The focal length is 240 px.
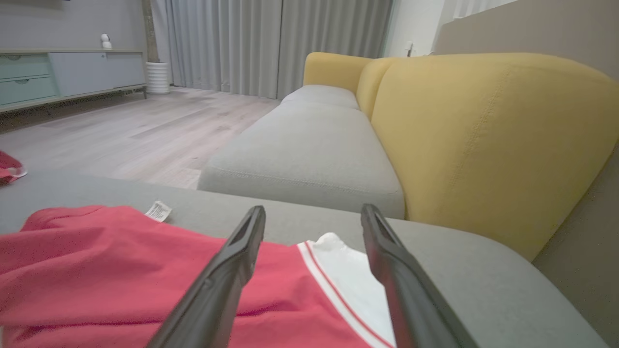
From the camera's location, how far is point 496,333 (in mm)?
250

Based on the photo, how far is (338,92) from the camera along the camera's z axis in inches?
86.08

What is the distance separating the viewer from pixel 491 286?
315 millimetres

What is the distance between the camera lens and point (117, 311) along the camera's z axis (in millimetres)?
185

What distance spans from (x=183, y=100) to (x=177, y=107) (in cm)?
41.2

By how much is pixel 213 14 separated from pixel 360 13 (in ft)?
6.475

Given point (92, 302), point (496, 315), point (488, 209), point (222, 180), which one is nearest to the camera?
point (92, 302)

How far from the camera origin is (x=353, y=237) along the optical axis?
0.364m

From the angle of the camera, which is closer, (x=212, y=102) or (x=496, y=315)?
(x=496, y=315)

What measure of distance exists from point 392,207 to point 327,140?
1.109 ft

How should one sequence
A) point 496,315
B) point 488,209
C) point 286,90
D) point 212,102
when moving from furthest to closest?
point 286,90, point 212,102, point 488,209, point 496,315

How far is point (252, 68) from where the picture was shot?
3497mm

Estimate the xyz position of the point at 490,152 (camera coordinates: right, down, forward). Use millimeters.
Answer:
(353, -79, 459)

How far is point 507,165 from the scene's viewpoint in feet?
1.513

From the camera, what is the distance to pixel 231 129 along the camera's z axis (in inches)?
80.09

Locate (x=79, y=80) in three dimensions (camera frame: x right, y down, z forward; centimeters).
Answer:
(-193.2, -94.4, 191.0)

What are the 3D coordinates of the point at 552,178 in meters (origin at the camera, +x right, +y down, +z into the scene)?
(0.483, -0.029, 0.457)

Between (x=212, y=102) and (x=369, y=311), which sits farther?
(x=212, y=102)

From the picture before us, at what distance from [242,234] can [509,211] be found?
2.012ft

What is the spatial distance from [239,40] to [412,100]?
11.181 ft

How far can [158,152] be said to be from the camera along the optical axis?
146.5cm

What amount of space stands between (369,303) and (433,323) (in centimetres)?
21.0
